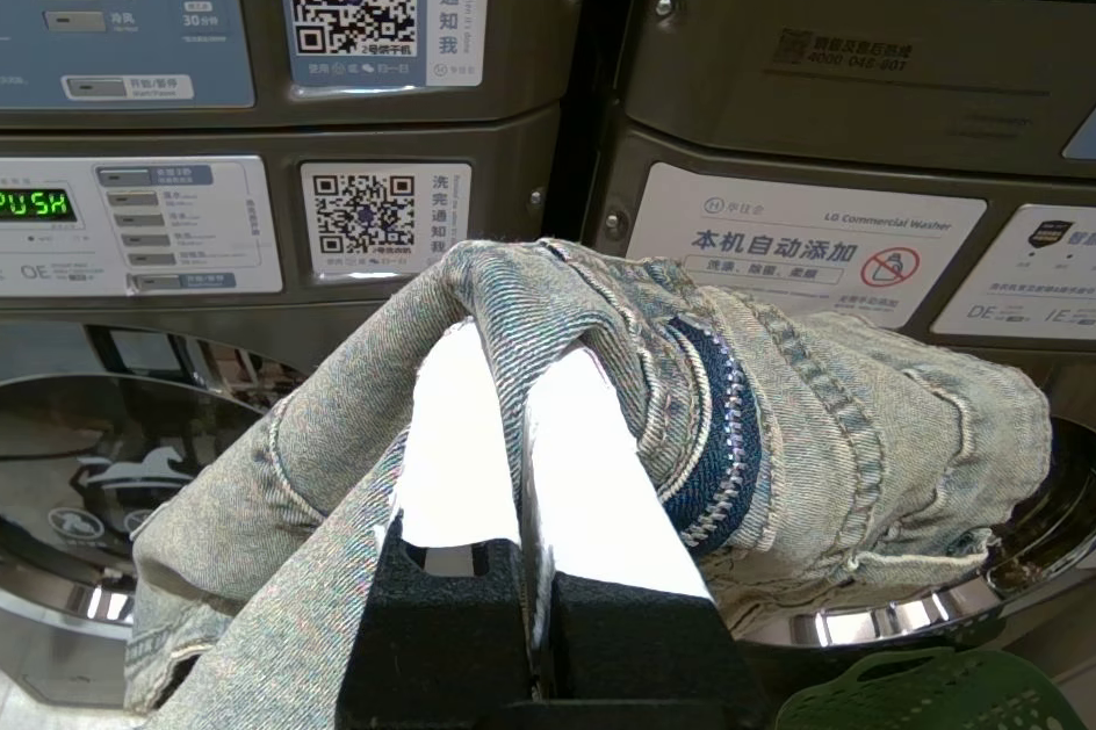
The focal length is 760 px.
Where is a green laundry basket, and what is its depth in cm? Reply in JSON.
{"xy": [938, 727], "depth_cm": 108.1}
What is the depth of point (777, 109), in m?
0.39
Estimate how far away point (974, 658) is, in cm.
95.7
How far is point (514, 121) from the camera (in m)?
0.43
